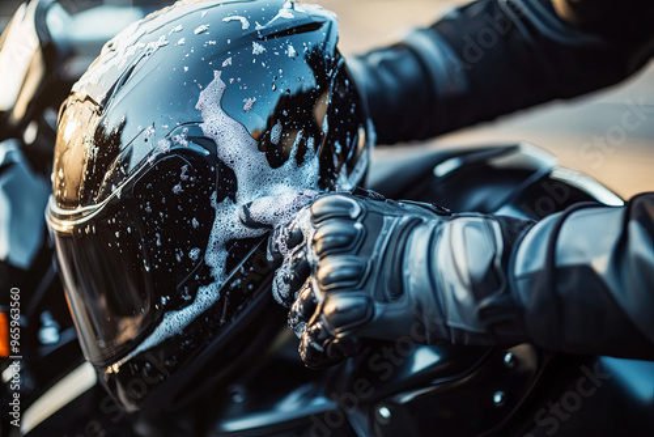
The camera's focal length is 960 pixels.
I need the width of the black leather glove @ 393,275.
Best guess: 9.7 centimetres.
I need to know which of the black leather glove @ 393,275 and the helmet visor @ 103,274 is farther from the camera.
The helmet visor.
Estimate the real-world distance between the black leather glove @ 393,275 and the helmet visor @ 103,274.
That's roughly 26.0 centimetres.
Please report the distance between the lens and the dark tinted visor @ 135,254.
Somewhere near 77.9 centimetres.
